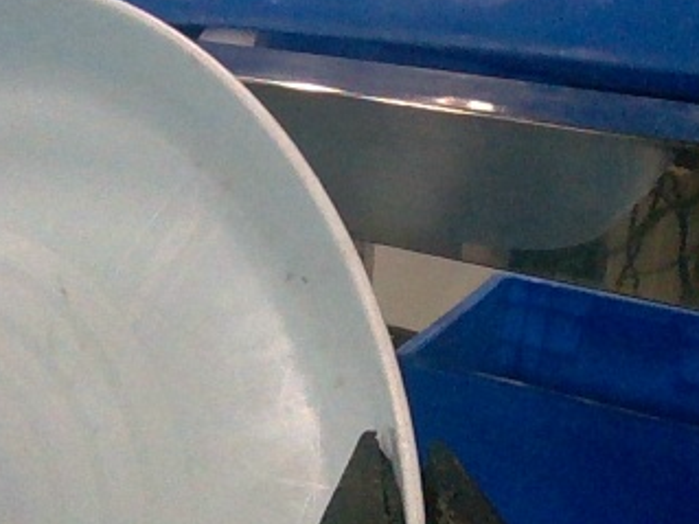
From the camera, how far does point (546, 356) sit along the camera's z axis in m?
1.024

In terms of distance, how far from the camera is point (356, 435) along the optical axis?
103 mm

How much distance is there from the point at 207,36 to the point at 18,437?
183mm

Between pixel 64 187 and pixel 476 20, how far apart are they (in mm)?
149

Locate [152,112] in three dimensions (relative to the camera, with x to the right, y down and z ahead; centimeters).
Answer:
(-2.8, -2.1, 12.2)

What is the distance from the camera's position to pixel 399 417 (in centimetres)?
9.5

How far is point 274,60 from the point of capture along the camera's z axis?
246 mm

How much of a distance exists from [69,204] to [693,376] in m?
0.954

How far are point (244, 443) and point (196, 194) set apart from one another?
35 millimetres

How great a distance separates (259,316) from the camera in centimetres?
11.6

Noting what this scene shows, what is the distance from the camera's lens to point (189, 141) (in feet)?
0.393

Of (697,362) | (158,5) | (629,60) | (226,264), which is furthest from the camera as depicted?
(697,362)

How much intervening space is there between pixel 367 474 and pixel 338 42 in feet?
0.656

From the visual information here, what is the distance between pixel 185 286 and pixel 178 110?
0.079 feet

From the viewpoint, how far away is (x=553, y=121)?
0.203 m

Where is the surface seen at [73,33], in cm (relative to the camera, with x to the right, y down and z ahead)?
(-3.9, -3.2, 12.4)

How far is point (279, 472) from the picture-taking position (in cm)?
11.1

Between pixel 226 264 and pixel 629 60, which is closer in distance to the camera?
pixel 226 264

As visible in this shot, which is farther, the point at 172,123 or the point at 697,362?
the point at 697,362

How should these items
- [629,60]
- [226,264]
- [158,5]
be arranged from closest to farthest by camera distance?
[226,264] < [629,60] < [158,5]

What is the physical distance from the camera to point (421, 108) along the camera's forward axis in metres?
0.215

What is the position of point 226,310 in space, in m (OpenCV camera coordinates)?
(-0.017, 0.007, 0.119)

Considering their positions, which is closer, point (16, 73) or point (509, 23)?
point (16, 73)
